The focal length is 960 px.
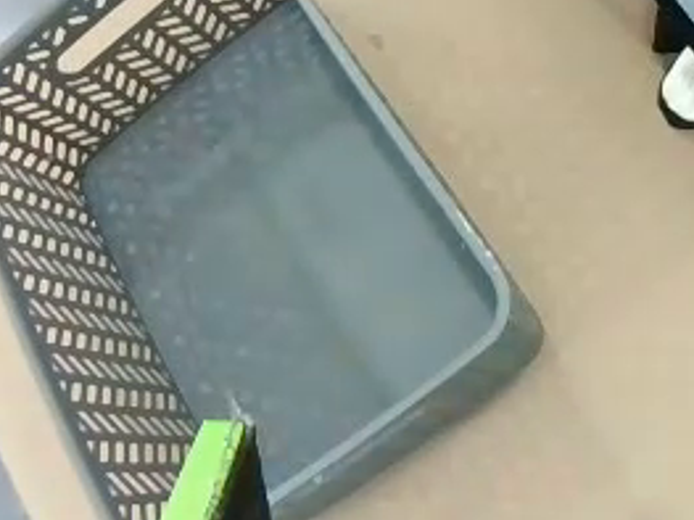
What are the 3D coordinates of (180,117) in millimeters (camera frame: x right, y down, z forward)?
(-109, -90, 612)

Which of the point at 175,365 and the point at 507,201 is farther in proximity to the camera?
the point at 175,365

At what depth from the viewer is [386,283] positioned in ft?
1.76

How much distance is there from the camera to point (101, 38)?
1.868 feet

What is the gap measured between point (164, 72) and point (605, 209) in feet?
0.96

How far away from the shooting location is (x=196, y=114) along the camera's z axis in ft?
2.00

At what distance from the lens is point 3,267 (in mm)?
492

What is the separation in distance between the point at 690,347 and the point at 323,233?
0.22 meters

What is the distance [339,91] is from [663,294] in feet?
0.75

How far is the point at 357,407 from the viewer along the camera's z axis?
527 millimetres

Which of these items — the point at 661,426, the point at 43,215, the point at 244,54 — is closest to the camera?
the point at 661,426

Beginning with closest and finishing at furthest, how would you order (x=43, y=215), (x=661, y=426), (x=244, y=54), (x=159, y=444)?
(x=661, y=426) → (x=159, y=444) → (x=43, y=215) → (x=244, y=54)

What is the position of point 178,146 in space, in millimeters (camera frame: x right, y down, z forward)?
(-110, -71, 609)

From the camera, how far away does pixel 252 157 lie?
585mm

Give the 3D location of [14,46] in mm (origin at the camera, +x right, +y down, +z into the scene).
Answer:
(-196, -118, 524)

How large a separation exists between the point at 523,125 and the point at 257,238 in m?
0.17

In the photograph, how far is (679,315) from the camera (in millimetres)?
473

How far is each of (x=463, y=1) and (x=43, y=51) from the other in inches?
9.99

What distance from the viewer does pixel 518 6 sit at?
541 millimetres

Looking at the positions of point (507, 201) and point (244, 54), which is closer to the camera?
point (507, 201)

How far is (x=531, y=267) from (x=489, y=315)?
1.36 inches

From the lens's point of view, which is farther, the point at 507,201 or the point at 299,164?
the point at 299,164

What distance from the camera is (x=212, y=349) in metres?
0.57
